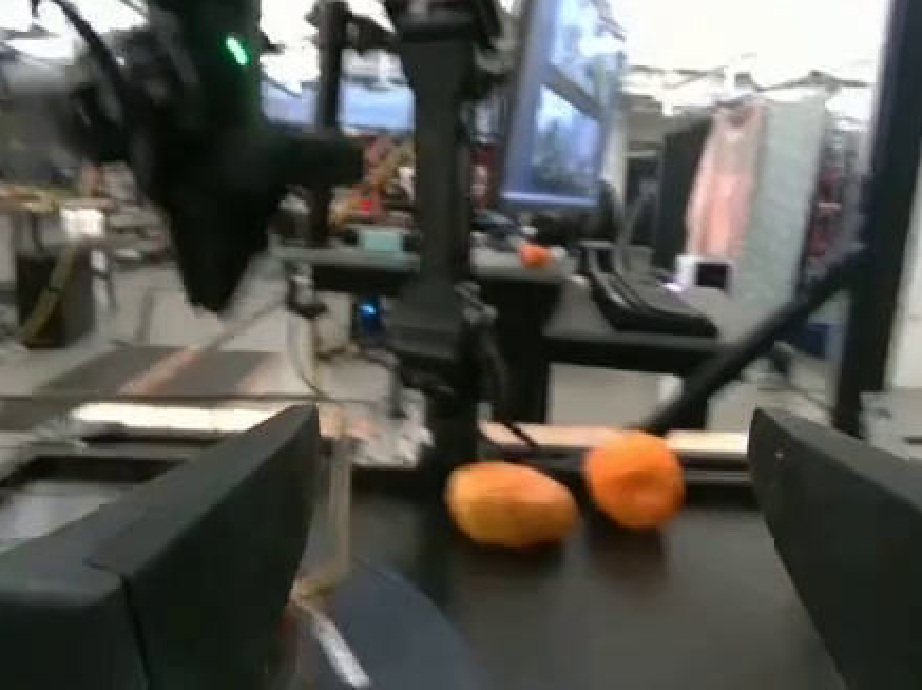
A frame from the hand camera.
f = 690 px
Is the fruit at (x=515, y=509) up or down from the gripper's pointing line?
down
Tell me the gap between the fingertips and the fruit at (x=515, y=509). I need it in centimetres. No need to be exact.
41
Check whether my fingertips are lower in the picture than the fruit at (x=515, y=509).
no
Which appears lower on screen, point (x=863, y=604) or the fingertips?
point (x=863, y=604)
